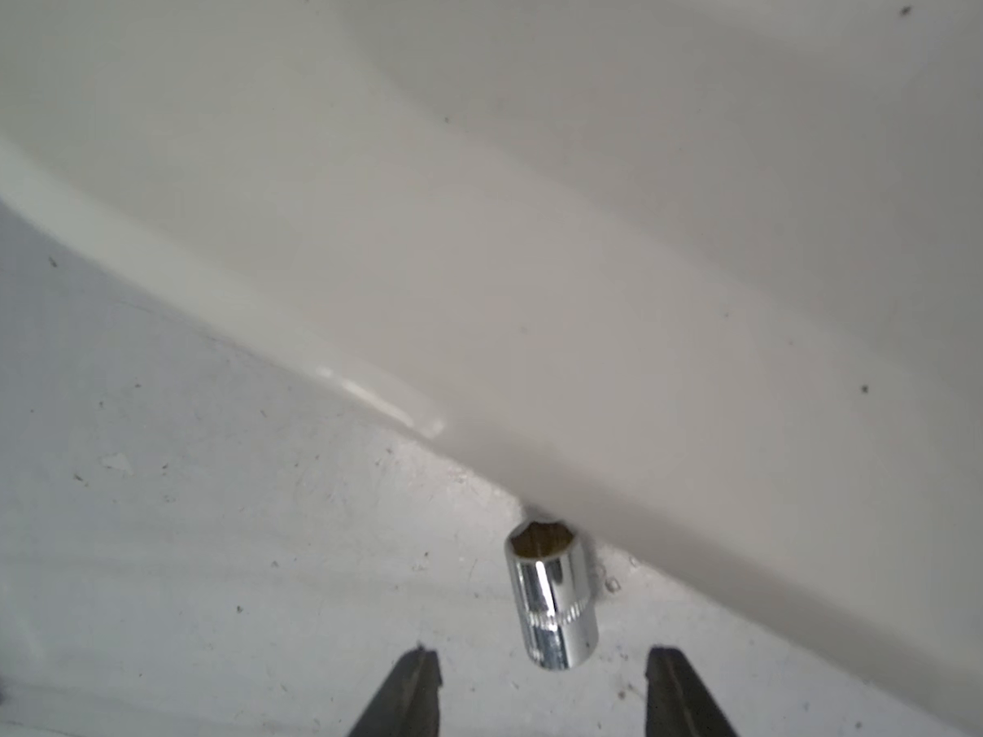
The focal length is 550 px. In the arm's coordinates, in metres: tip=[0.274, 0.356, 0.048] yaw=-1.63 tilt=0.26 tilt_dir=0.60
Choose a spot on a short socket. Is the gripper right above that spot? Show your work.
Short socket: at (543, 548)
Where the gripper would land: (566, 583)
Error right in the picture ≈ -0.005 m
Error up in the picture ≈ 0.008 m
Picture right, in the arm's axes = (cos(yaw), sin(yaw)) = (cos(-1.63), sin(-1.63)) = (-0.059, -0.998)
Picture up, in the arm's axes = (-sin(yaw), cos(yaw)) = (0.998, -0.059)
Move = error right · picture right + error up · picture up = -0.005 · (-0.059, -0.998) + 0.008 · (0.998, -0.059) = (0.008, 0.005) m
Target = tip + move = (0.274, 0.356) + (0.008, 0.005) = (0.282, 0.361) m
Length of the move = √(0.008² + 0.005²) = 0.009 m
Lined up (within 0.02 m)? 0.009 < 0.02, so yes
